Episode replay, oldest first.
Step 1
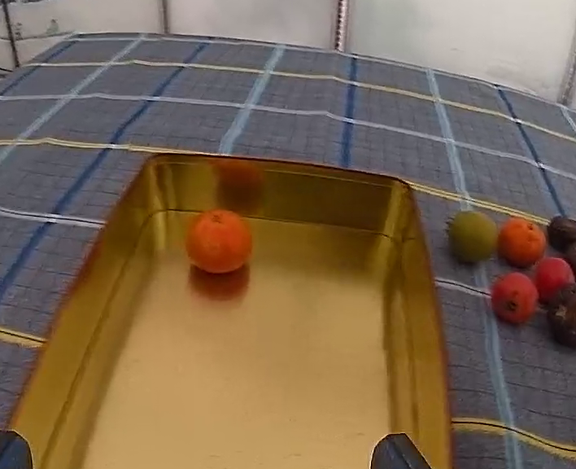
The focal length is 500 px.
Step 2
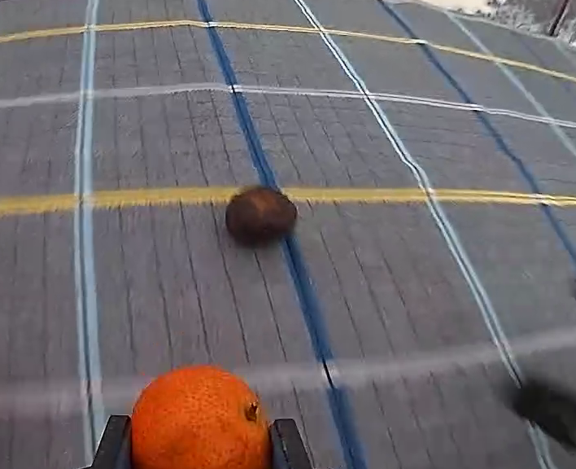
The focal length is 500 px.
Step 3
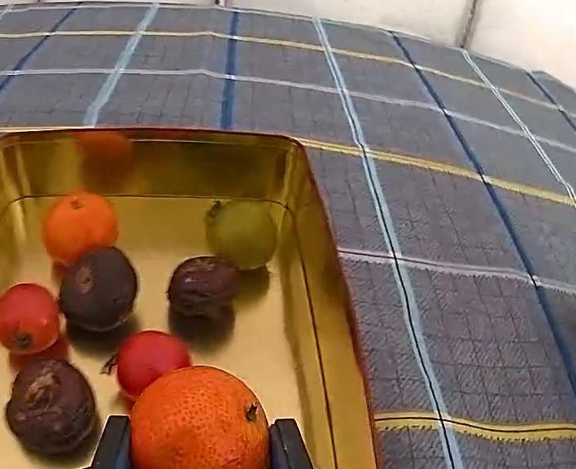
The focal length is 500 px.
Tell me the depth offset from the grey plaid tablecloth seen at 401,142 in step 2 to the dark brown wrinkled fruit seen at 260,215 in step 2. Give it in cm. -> -10.3 cm
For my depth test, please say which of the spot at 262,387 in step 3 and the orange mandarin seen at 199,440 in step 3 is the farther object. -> The spot at 262,387 in step 3
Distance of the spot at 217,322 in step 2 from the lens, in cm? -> 22.0 cm
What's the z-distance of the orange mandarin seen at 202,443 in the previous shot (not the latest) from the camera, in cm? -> 9.0 cm
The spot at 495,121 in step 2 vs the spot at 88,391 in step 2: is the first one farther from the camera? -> Yes
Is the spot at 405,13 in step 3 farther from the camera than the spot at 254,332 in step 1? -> Yes
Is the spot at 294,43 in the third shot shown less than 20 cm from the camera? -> No
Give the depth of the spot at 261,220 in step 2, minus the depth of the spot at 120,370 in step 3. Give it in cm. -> 5.6 cm
